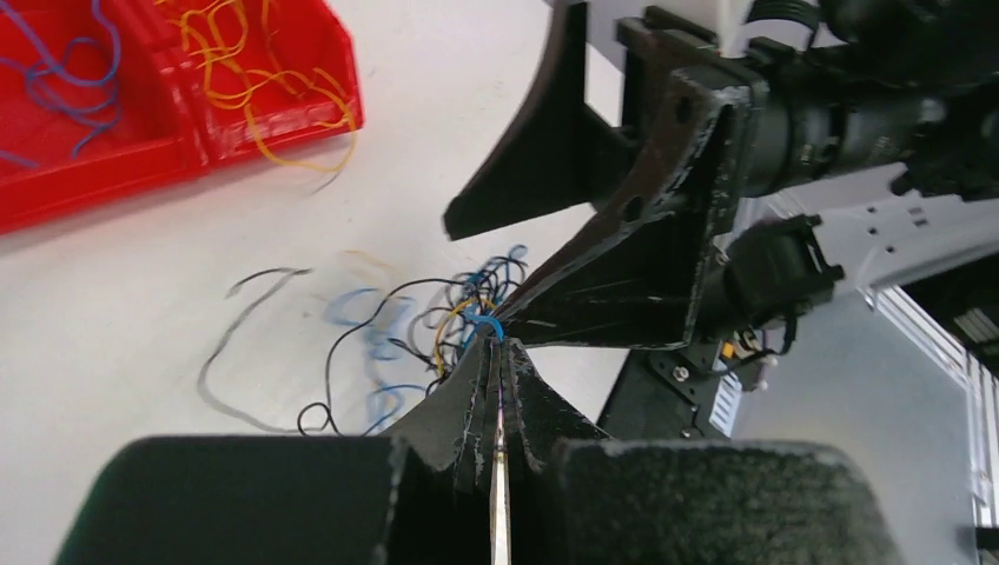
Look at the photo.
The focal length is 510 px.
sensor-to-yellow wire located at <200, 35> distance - 39.1 centimeters
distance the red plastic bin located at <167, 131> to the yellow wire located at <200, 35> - 11.5 centimeters
